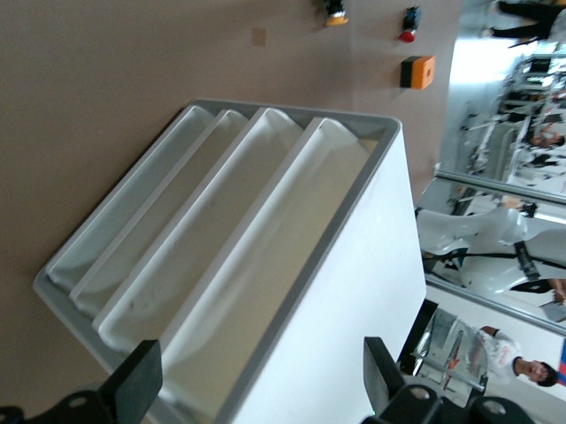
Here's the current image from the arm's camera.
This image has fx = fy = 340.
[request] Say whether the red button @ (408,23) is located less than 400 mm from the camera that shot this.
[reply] no
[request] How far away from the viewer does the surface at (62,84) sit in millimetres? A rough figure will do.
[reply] 331 mm
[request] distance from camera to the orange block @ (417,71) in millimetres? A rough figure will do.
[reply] 943 mm
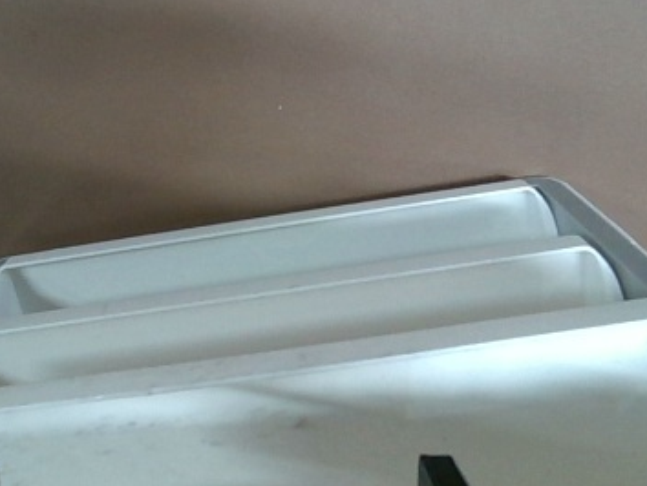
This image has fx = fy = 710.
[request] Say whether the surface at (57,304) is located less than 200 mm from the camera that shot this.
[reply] no
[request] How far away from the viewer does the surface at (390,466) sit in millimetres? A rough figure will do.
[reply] 214 mm
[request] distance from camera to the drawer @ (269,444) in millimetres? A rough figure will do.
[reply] 210 mm
